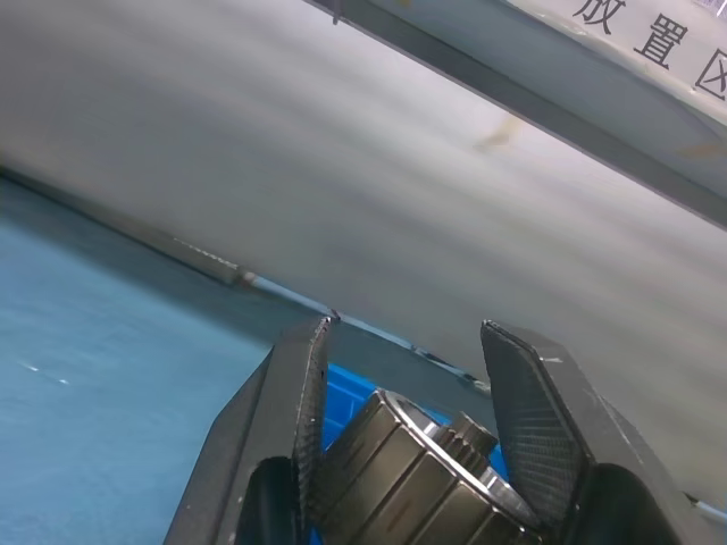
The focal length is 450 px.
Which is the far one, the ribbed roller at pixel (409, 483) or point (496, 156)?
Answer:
Point (496, 156).
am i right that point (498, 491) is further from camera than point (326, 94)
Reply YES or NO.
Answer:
NO.
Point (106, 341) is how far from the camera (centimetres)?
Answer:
About 39.8 cm.
